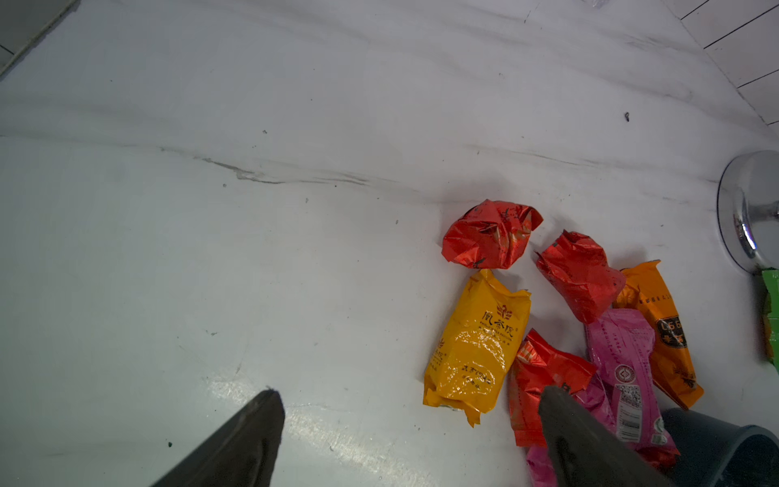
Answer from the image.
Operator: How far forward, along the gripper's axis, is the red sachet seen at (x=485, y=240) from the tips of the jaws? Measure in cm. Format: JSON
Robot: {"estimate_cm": 12.5}
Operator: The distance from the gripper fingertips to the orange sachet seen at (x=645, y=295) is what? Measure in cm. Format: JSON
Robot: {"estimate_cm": 29.7}
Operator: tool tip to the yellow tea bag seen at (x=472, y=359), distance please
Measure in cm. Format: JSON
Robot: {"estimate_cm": 13.3}
